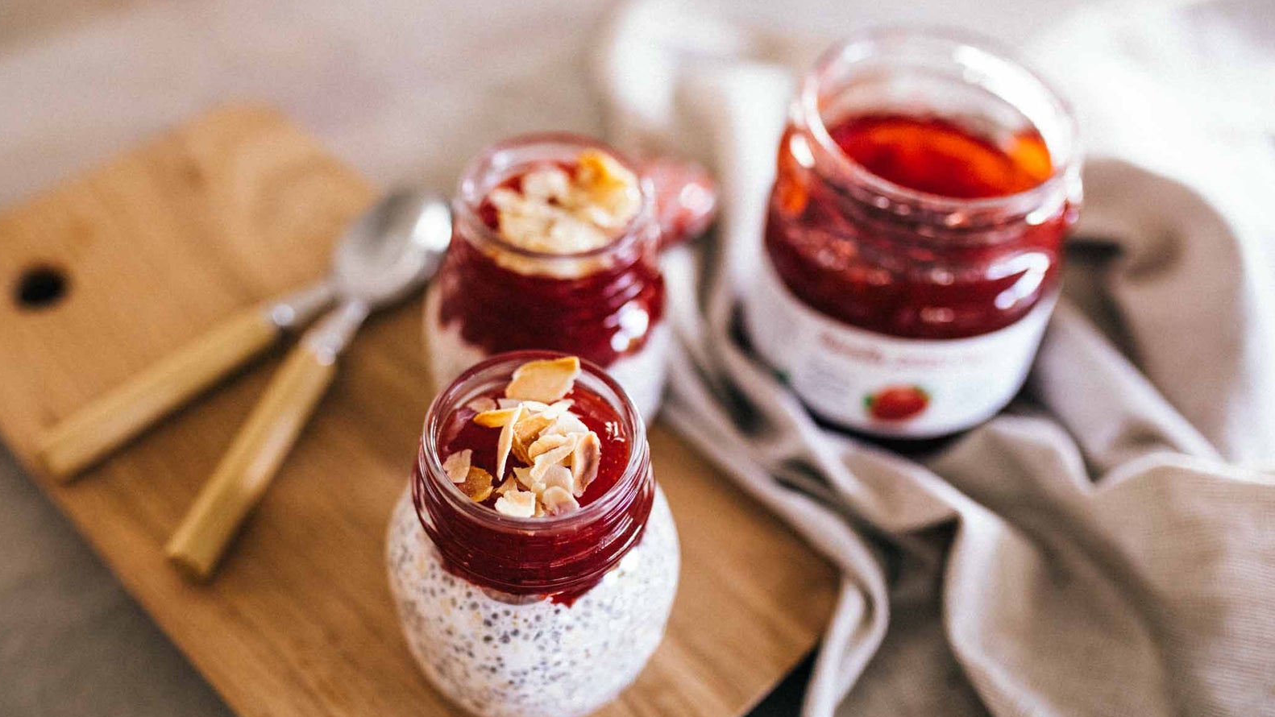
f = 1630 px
how far apart the toasted almond flake pile at column 533, row 445 and the chia seed pudding at column 533, row 547
Answer in centimetres. Around 2.2 cm.
Would you say the spot at pixel column 950, row 219 lies more than 17 cm from where the camera is? (Y/N) Y.
What's the depth of the toasted almond flake pile at column 533, row 445 in this frame in centimetres? Around 35.4 cm.
If I'm looking through this camera, how far away is the chia seed pudding at column 533, row 547 in centimetres? Around 34.7 cm.
Give me the range from the camera to the second glass jar of chia pudding at column 553, row 264. Answer in centimetres. Around 39.7 cm.
Camera-to-jam jar label range in centimetres? Around 41.8 cm.
Need depth of the open jam jar at column 915, row 234 from the camera. Answer in centimetres. Around 40.8 cm.
Give the depth of the spot at pixel column 197, row 579 relative to the camera. Answer in centimetres. Around 42.0 cm.
